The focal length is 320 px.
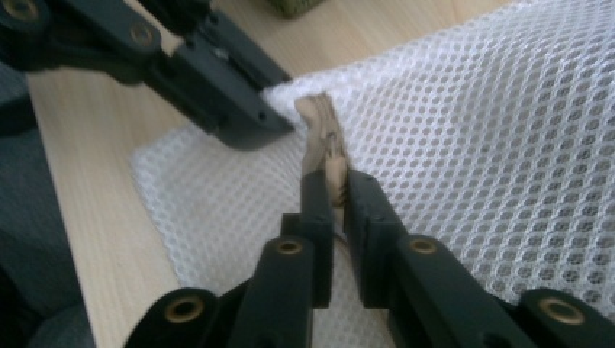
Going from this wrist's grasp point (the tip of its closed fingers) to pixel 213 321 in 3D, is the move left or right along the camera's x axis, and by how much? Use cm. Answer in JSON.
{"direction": "left", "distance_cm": 2.4}

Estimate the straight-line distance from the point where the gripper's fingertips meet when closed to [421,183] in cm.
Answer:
3.4

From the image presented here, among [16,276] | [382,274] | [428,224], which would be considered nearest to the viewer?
[382,274]

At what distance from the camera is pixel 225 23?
0.104m

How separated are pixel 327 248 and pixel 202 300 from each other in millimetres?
29

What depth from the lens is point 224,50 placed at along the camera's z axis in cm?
10.1

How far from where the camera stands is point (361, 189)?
85mm

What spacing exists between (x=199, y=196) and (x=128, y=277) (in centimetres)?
5.1

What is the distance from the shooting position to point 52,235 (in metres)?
0.246

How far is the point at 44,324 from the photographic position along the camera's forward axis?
25.3 centimetres

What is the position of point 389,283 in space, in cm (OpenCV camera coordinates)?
(1.8, 2.5, 7.0)

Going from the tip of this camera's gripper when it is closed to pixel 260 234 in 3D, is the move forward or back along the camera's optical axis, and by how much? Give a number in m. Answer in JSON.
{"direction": "forward", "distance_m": 0.038}

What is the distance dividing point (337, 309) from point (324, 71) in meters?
0.119

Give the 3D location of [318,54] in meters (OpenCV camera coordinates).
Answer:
(0.007, -0.069, 0.181)

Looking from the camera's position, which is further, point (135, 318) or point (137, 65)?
point (135, 318)

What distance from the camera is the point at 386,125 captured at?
14.5 cm

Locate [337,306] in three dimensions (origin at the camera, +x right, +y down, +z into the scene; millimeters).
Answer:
(13, 57, 134)

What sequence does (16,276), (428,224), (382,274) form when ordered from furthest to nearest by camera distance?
(16,276), (428,224), (382,274)

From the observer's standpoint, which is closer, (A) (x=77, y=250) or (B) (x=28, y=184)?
(A) (x=77, y=250)

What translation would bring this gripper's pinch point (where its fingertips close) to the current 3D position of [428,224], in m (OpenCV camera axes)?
(0.032, 0.010, -0.007)

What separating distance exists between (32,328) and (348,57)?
1.042 feet

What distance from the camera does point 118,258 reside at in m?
0.155

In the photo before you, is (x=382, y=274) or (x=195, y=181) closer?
(x=382, y=274)

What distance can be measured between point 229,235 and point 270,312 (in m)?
0.109

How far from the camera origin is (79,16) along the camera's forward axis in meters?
0.076

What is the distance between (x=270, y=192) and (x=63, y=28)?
100 mm

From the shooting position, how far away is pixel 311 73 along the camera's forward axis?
0.588 ft
